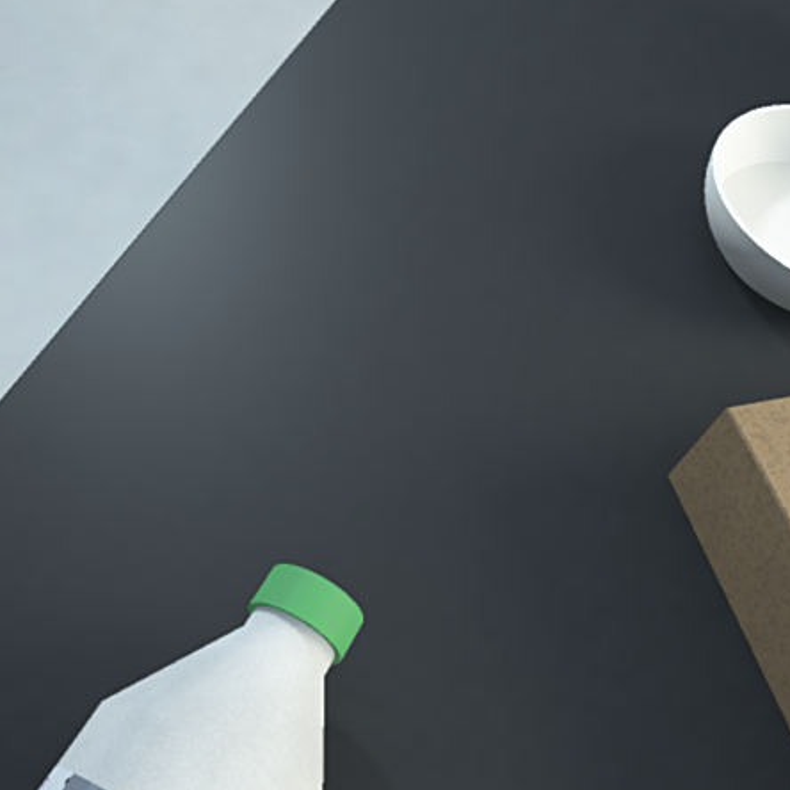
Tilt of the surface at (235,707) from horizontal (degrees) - 29 deg
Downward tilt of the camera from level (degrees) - 55 deg
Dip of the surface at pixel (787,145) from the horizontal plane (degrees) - 62 deg
